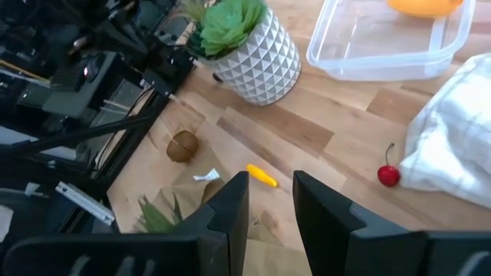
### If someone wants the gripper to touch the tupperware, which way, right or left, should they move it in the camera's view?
right

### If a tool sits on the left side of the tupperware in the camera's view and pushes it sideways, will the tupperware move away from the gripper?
yes

